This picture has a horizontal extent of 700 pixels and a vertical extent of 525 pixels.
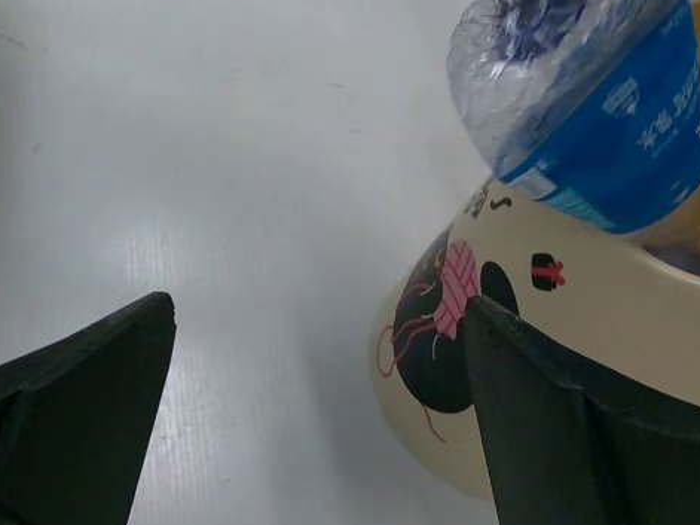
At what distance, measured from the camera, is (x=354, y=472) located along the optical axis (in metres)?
0.418

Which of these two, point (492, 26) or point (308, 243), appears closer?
point (492, 26)

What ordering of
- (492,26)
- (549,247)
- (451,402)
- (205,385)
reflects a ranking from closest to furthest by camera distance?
(492,26) < (549,247) < (451,402) < (205,385)

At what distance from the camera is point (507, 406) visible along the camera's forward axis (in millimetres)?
114

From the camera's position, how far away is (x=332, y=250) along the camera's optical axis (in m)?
0.507

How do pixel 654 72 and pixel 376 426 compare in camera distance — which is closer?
pixel 654 72

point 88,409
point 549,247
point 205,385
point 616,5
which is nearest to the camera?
point 88,409

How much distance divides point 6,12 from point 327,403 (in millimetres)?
464

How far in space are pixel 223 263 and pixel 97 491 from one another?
14.44 inches

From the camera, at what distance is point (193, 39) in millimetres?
584

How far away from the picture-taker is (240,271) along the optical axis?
468 millimetres

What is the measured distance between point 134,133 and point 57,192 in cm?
8.9

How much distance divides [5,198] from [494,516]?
436 mm

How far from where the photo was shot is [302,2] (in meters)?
0.673

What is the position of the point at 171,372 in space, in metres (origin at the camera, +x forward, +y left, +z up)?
(0.411, 0.126, -0.077)

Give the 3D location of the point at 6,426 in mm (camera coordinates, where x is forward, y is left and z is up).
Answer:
(77, 46, -22)

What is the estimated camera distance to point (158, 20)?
582 millimetres

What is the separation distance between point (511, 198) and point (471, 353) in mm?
174

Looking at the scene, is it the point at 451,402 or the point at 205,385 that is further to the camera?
the point at 205,385

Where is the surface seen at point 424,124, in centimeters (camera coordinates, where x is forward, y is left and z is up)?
(63.0, -8.0, 15.1)

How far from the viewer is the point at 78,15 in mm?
551

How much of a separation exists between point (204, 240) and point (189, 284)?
43 mm

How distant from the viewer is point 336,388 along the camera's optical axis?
0.445 m
